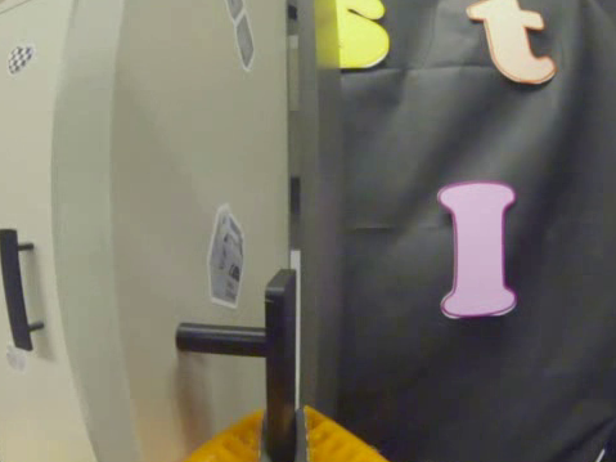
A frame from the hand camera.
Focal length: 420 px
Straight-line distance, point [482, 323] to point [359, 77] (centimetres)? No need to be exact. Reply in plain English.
Looks like 64cm.
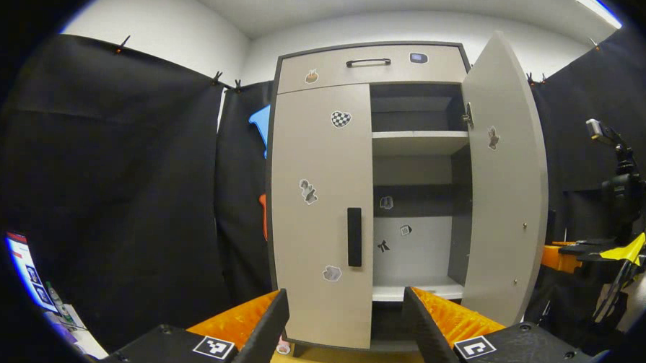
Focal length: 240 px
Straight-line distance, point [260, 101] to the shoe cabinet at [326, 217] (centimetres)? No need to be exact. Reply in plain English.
Looks like 88cm.
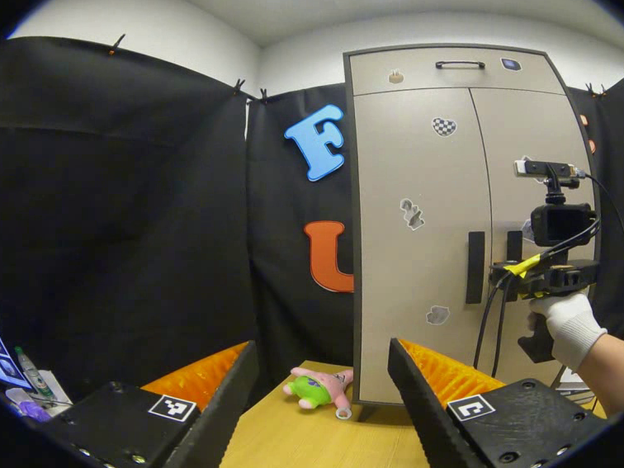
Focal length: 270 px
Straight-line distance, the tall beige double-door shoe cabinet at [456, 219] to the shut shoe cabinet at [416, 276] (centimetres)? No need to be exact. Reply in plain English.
Looks like 14cm.
